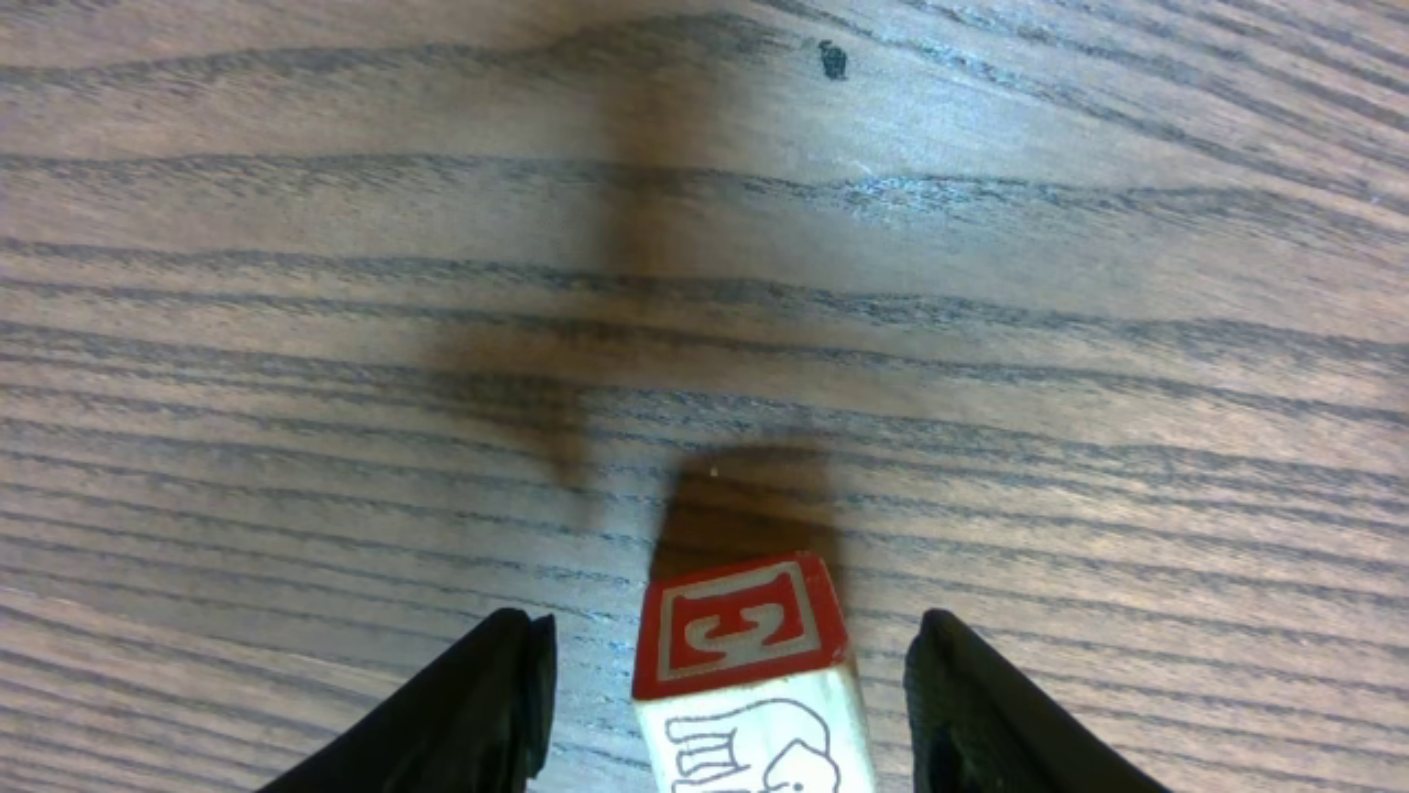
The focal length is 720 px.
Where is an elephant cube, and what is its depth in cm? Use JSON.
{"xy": [745, 690], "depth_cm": 9.0}
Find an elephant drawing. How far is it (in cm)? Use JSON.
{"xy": [732, 761], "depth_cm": 9.3}
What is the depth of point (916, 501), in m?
0.117
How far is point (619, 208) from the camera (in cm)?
10.3
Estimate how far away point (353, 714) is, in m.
0.129
